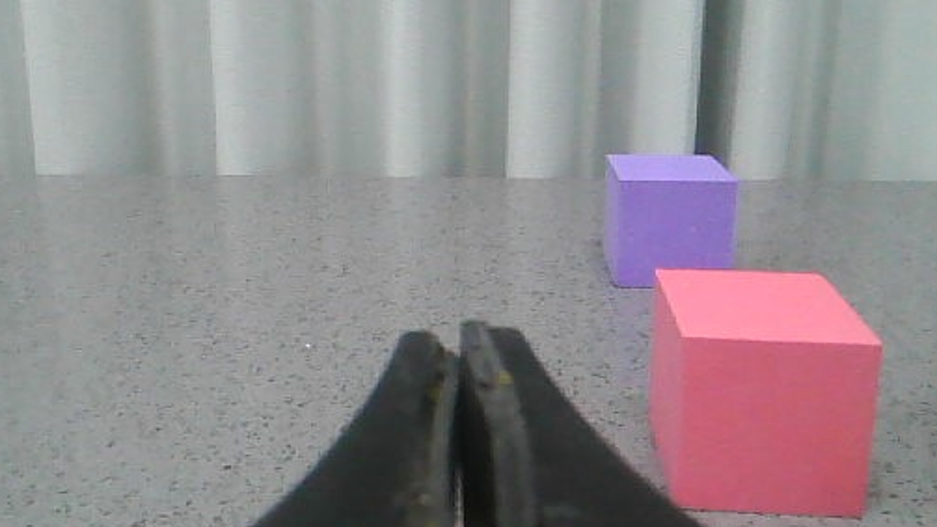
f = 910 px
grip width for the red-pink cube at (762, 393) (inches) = 3
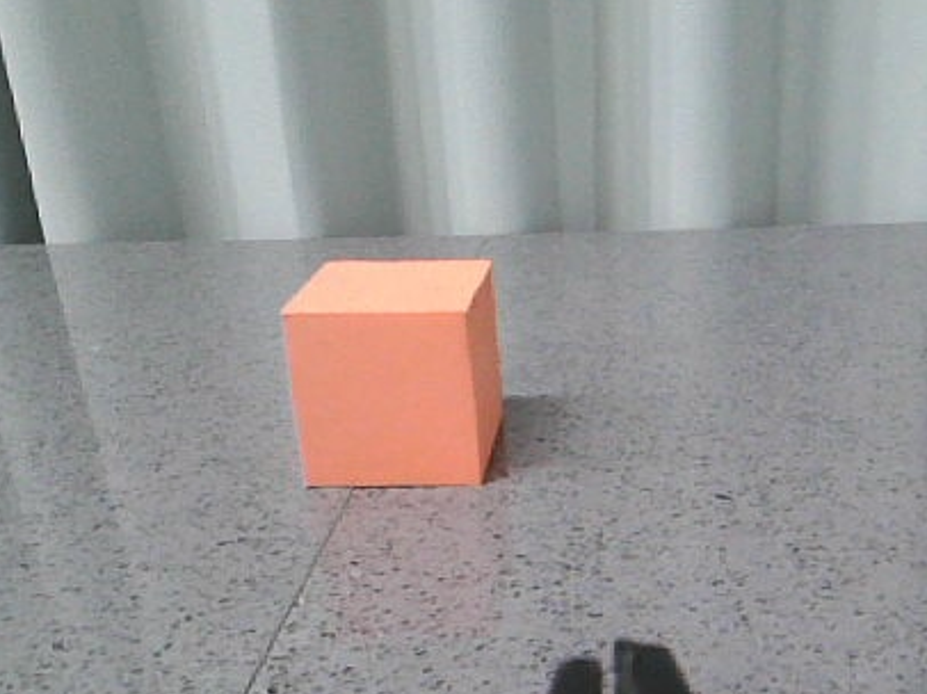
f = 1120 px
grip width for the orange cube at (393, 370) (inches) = 3
